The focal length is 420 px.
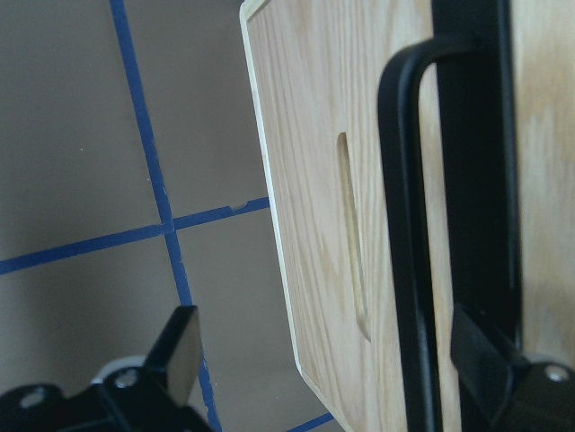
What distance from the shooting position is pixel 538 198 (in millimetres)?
124

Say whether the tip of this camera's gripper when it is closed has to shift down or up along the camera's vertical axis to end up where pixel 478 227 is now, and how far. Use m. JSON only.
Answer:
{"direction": "up", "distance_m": 0.034}

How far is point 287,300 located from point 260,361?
0.065 metres

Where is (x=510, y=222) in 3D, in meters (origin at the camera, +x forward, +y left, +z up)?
(0.128, -0.066, -0.002)

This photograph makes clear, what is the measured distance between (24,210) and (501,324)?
1.062 ft

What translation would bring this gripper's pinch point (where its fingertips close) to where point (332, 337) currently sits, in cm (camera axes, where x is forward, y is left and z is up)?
(15.9, -1.7, -5.5)

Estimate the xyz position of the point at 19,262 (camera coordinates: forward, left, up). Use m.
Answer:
(0.317, 0.208, -0.036)

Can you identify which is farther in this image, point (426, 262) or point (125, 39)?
point (125, 39)

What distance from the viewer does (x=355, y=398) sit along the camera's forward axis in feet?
0.983

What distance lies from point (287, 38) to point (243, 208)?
156 mm

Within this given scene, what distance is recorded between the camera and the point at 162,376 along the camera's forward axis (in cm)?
10.9

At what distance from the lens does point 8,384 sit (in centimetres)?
32.6

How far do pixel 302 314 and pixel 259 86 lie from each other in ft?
0.647

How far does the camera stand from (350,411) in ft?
1.028

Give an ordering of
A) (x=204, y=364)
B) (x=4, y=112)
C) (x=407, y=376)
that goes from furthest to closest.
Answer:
(x=204, y=364)
(x=4, y=112)
(x=407, y=376)

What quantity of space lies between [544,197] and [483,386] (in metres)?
0.057

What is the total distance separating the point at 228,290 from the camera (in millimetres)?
383

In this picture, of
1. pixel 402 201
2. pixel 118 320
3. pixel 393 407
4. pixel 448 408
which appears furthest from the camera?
pixel 118 320

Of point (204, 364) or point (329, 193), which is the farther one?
point (204, 364)

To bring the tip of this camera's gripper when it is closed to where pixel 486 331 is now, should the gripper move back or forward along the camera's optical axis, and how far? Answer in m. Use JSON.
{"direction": "back", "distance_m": 0.036}

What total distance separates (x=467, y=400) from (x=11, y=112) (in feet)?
1.104

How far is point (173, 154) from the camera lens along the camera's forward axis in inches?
13.66

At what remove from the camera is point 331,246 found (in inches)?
11.08

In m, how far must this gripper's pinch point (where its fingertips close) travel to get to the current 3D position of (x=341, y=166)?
0.110

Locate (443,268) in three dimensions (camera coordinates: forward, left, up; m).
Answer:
(0.166, -0.058, -0.021)

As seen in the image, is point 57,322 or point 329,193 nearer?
point 329,193

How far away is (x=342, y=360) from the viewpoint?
0.308m
